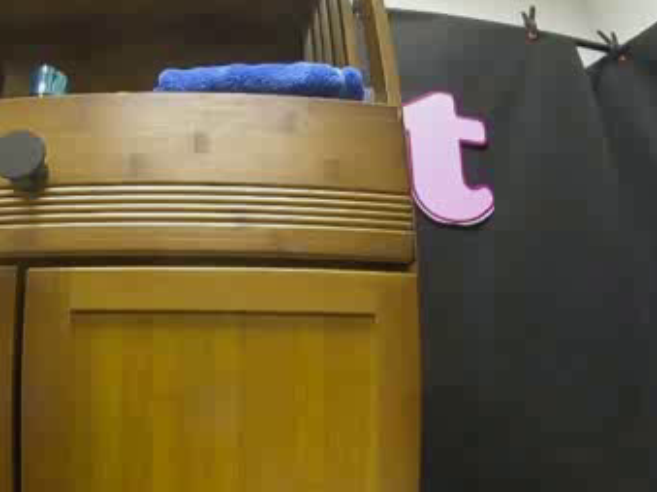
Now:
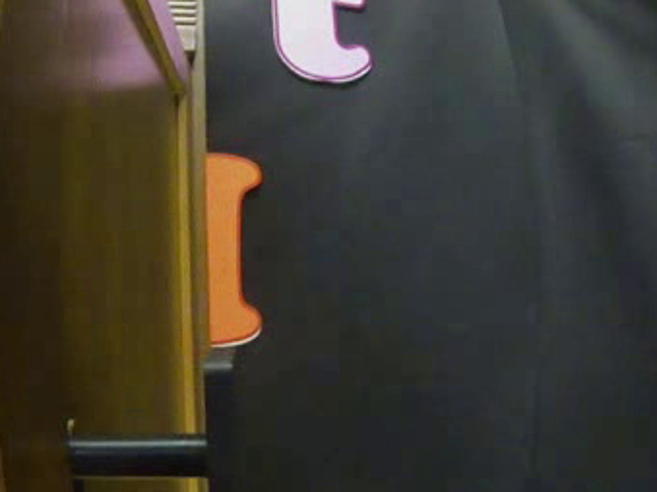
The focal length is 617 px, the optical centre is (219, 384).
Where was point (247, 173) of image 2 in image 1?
hidden
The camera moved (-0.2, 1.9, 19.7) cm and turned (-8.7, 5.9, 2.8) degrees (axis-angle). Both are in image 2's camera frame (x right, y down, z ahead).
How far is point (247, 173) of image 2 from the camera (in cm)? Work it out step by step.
Same point in image 1: hidden, so can't triangulate
Estimated depth ≈ 74.7 cm
